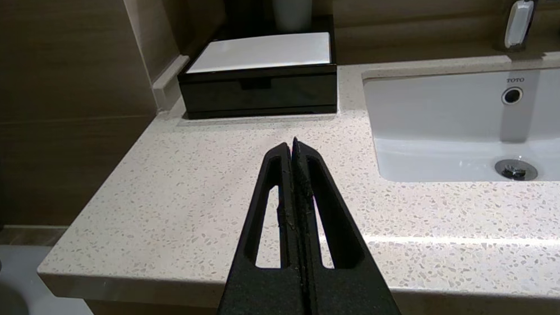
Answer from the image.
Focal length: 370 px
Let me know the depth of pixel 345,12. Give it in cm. 68.6
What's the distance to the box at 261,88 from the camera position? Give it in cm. 49.3
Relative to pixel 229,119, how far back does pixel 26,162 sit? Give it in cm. 14.1
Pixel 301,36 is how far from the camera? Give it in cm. 58.2
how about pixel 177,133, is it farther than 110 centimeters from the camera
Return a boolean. false
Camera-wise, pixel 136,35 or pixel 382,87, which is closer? pixel 136,35
